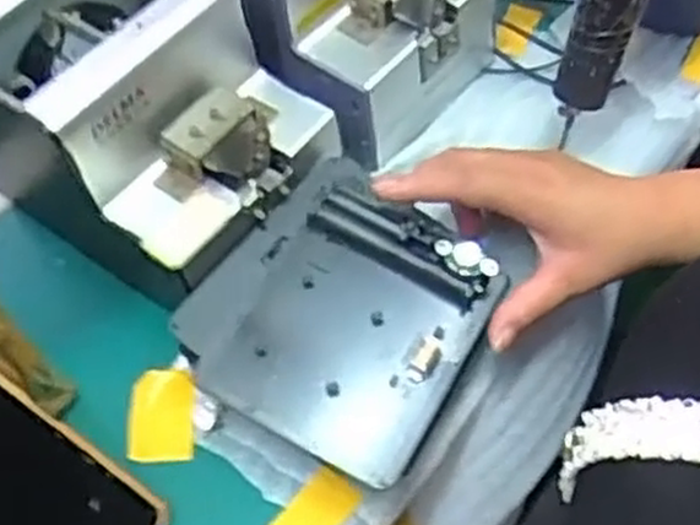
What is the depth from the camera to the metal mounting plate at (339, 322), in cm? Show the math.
Opposite edges: (191, 292), (420, 447)
True span parallel to the image plane ≈ 14.3 cm
Span in the image = √((420 − 191)² + (447 − 292)²) = 277 px
Focal length ≈ 940 px
Distance from the camera = focal length × true span ÷ span in the image = 940 × 14.3 ÷ 277 = 48.5 cm
